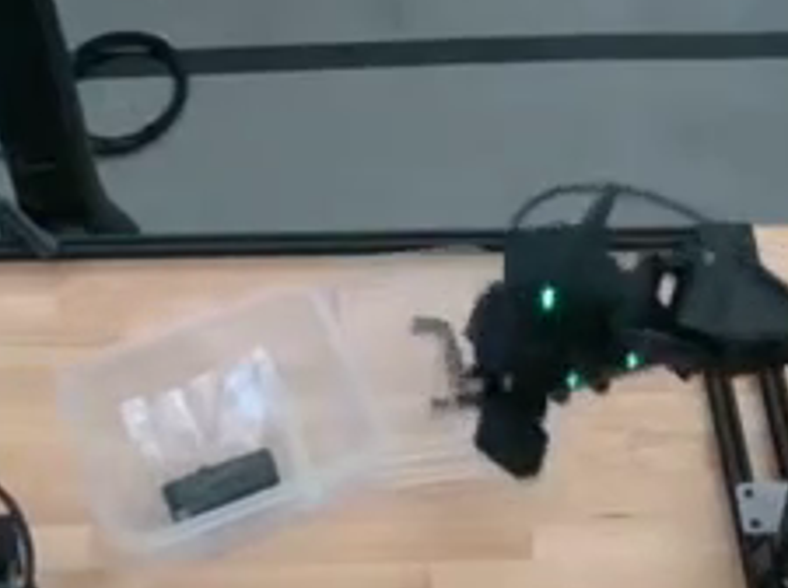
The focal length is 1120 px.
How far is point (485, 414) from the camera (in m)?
0.88
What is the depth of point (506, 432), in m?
0.86
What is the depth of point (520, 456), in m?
0.87
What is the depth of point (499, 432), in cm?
86.5
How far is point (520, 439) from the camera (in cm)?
87.3
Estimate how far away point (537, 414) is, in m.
0.91
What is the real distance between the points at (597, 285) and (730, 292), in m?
0.09
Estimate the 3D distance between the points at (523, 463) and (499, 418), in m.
0.04
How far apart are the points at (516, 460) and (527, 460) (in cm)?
0.9
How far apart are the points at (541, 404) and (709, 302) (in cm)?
18.9
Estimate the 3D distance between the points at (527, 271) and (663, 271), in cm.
9.9
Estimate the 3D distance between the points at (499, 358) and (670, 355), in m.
0.13
